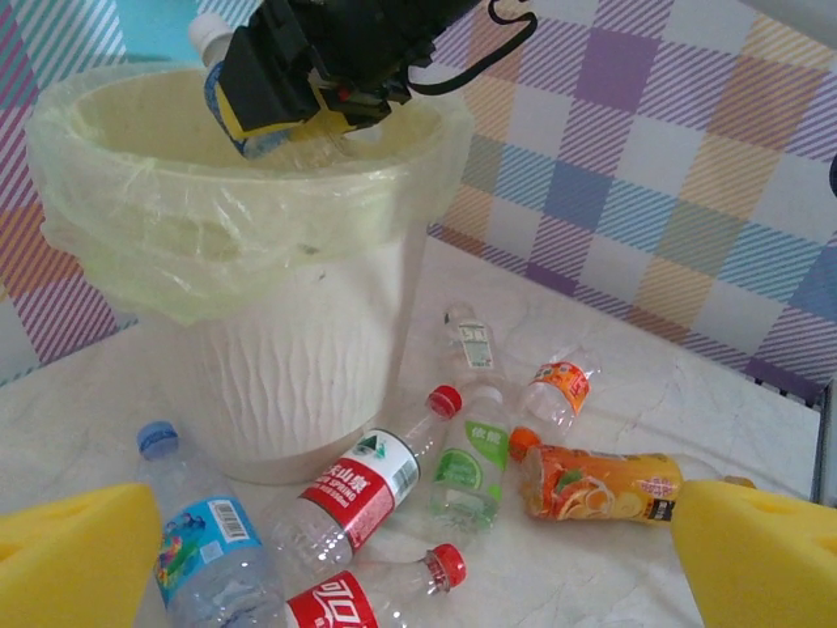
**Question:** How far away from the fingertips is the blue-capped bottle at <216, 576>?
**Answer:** About 303 mm

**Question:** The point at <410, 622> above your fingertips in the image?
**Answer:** No

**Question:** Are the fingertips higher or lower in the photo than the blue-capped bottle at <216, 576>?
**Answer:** Higher

